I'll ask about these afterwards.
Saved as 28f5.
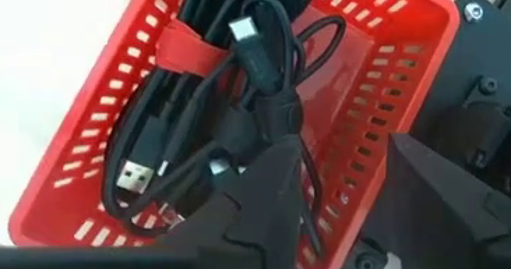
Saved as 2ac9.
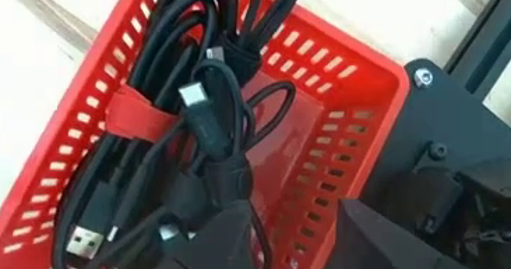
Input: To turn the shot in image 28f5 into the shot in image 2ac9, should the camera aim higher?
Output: yes
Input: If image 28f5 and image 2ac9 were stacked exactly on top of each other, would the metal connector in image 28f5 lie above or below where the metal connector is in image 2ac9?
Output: above
